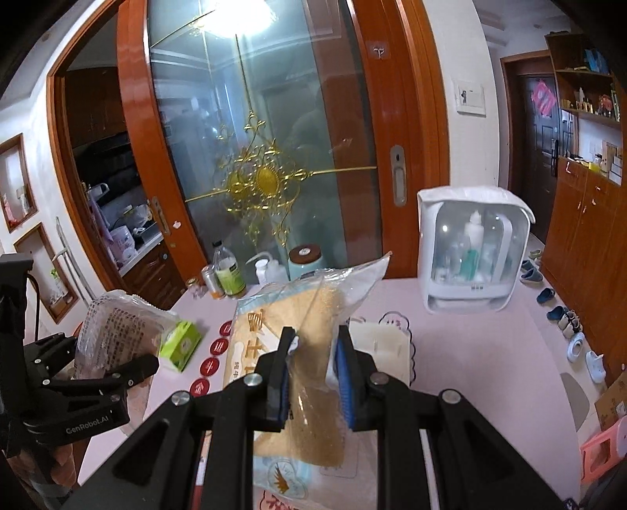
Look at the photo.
**Question:** ok so the bread pack located at x=117, y=325 and the point at x=329, y=245, which one is further away from the camera in this shot
Answer in a sentence.
**Answer:** It's the point at x=329, y=245.

**Question:** camera to the white tray located at x=386, y=339 distance pls
Tell me briefly.
**Answer:** Roughly 46.6 cm.

**Question:** Camera distance of the white cabinet located at x=470, y=251? Tell me briefly.
**Answer:** Estimated at 45.2 cm.

**Question:** Estimate how far the point at x=141, y=104 lies from the yellow cake pack located at x=301, y=314 in the physical scene. Answer in a sentence.
**Answer:** My estimate is 84.9 cm.

**Question:** Which has the larger depth value, the yellow cake pack located at x=301, y=314 or the point at x=255, y=106? Answer in a sentence.
**Answer:** My answer is the point at x=255, y=106.

**Question:** closer to camera: the point at x=427, y=356 or the point at x=267, y=320? Answer in a sentence.
**Answer:** I'd say the point at x=267, y=320.

